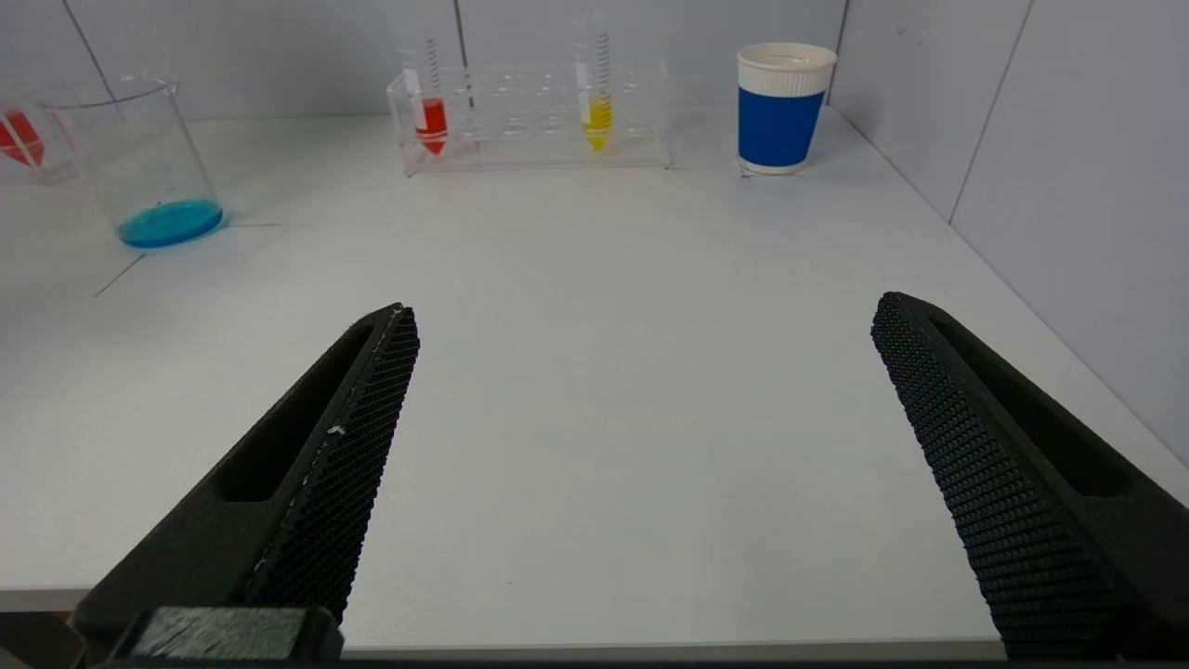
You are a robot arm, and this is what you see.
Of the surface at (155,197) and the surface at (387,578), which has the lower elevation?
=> the surface at (387,578)
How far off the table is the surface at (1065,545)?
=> about 5.8 inches
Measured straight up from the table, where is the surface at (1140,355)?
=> about 0.9 inches
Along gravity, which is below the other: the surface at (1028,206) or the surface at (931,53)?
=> the surface at (1028,206)
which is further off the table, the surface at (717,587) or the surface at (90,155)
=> the surface at (90,155)
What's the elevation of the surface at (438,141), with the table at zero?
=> about 0.9 inches
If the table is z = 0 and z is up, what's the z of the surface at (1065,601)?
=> about 5.6 inches
